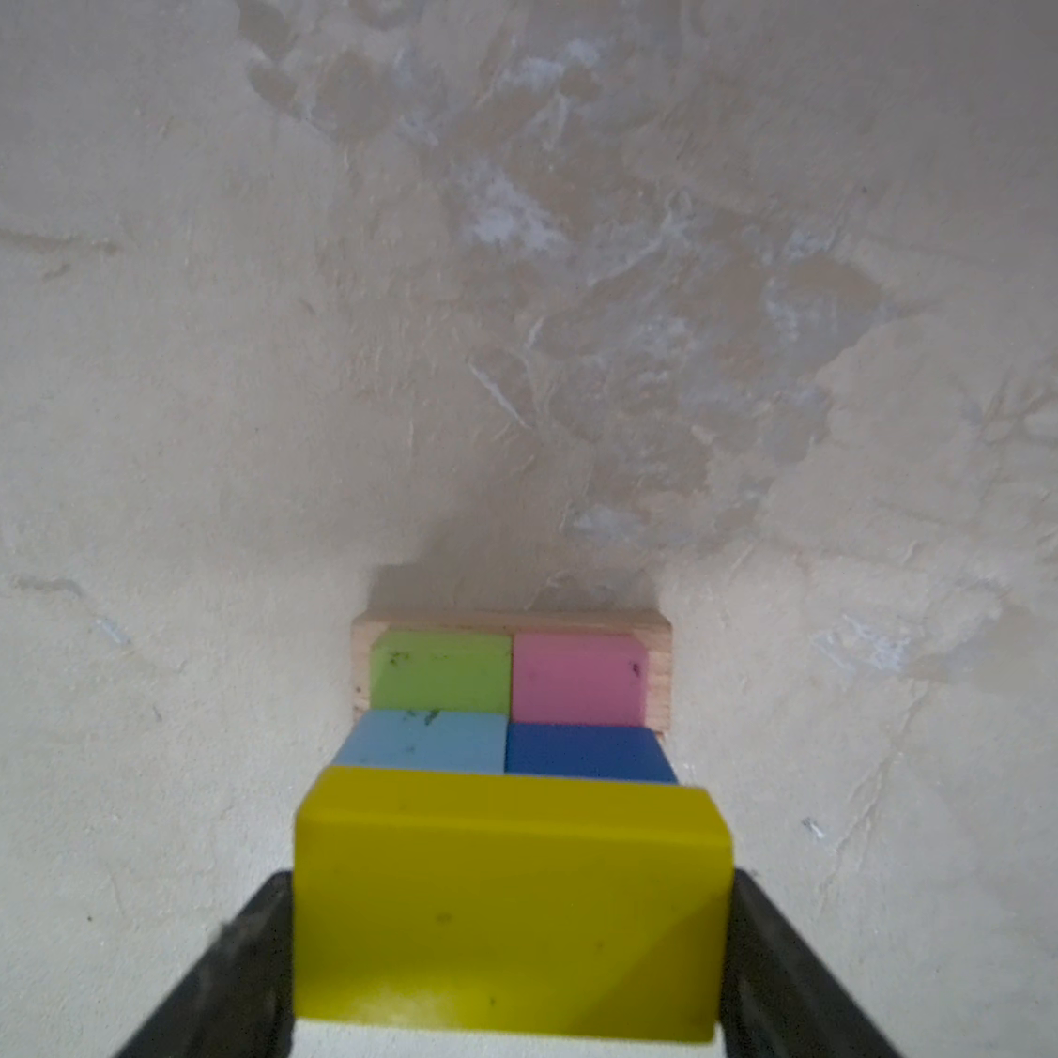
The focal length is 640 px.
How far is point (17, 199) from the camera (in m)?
0.153
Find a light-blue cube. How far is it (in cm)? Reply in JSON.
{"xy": [421, 741], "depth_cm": 11.9}
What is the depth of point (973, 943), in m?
0.170
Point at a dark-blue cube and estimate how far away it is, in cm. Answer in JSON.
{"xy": [546, 748], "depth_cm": 12.2}
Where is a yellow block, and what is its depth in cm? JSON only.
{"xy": [496, 901], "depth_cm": 8.8}
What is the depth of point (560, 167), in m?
0.150
